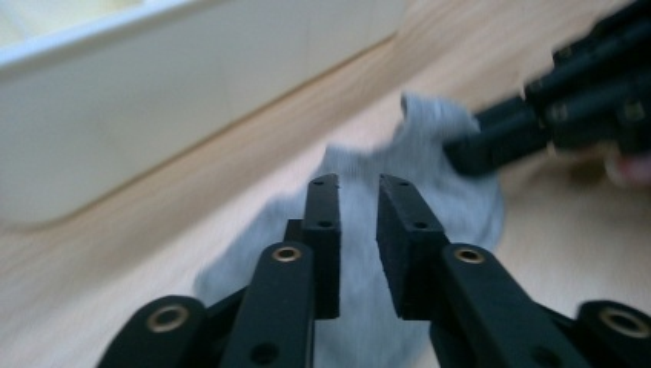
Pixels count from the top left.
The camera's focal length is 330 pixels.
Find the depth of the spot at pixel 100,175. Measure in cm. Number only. 14.8
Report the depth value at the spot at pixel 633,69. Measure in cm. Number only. 13.4
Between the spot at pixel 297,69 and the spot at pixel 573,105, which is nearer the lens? spot at pixel 573,105
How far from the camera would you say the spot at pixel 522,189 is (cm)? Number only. 17.7
